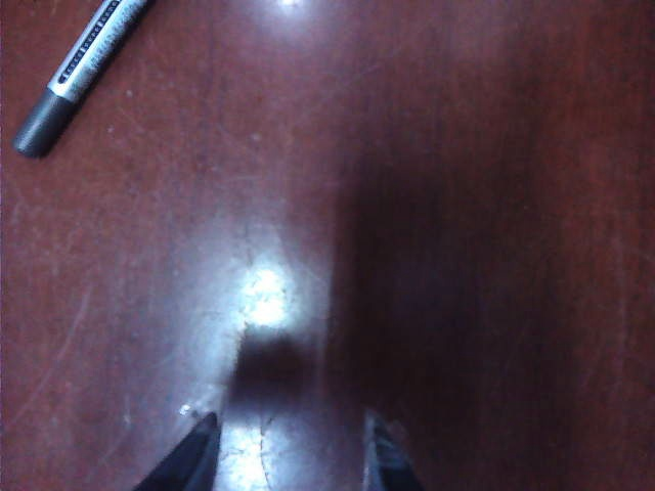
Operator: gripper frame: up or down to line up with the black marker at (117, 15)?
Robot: Up
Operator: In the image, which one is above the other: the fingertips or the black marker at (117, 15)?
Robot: The black marker at (117, 15)
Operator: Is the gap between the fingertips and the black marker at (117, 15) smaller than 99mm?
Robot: No
